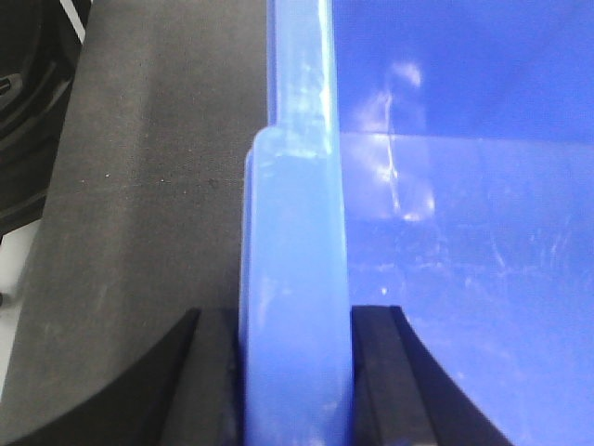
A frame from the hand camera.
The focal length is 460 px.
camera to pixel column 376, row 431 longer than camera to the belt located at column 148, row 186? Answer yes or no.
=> no
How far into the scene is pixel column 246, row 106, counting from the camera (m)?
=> 0.467
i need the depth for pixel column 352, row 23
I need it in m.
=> 0.223
